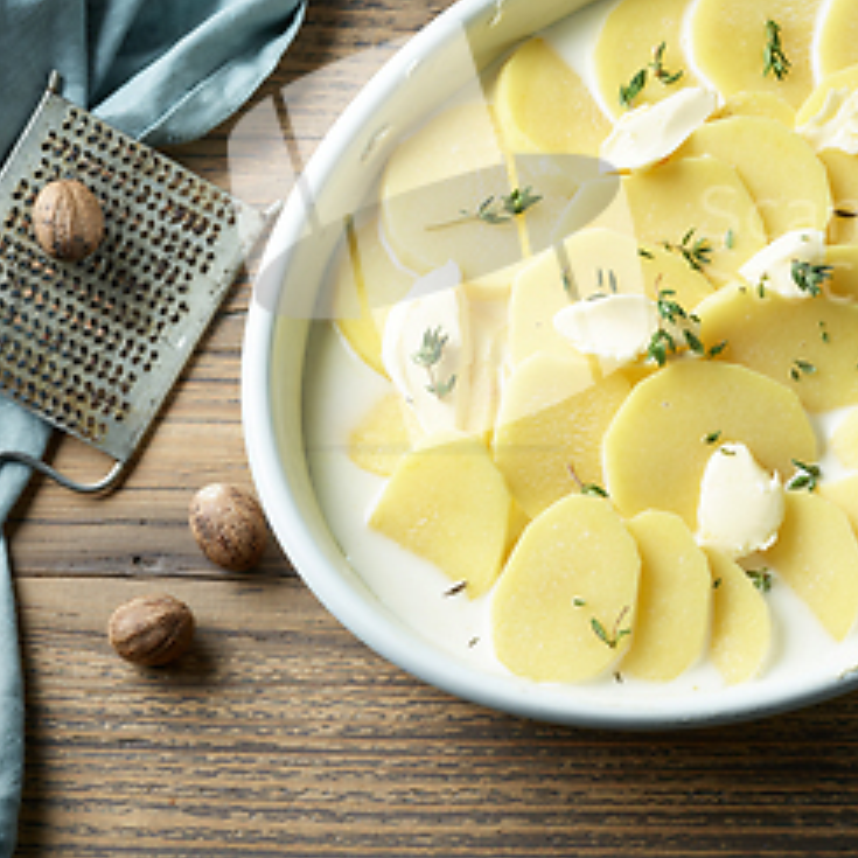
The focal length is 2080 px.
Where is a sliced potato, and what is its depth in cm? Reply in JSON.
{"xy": [695, 432], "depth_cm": 60.4}
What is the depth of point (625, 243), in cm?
62.1
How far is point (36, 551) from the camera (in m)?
0.640
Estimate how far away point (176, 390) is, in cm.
64.9
